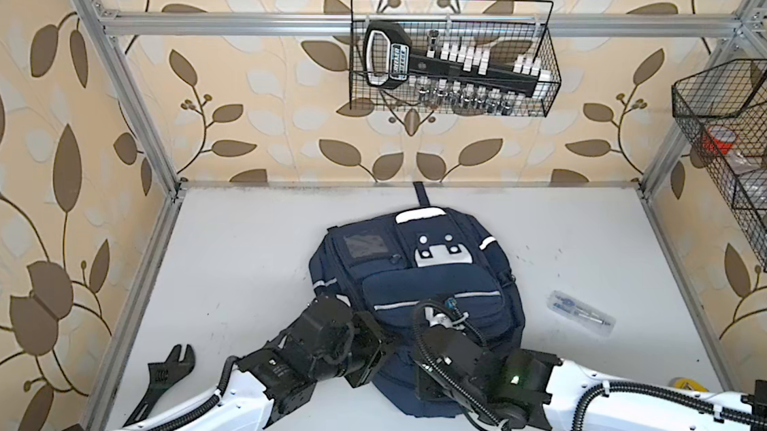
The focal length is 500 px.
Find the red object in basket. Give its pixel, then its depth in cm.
(721, 138), 81.6 cm
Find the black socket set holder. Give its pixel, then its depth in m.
(390, 59), 0.876 m
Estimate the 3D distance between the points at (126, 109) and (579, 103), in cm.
97.1
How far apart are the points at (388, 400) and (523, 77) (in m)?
0.588
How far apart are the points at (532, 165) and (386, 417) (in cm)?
70.5
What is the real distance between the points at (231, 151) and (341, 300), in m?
0.679
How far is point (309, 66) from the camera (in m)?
1.018
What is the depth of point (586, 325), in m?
0.982
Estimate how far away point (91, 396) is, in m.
0.949
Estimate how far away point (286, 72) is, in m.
1.034
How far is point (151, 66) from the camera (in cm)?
102.7
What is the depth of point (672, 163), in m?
1.183
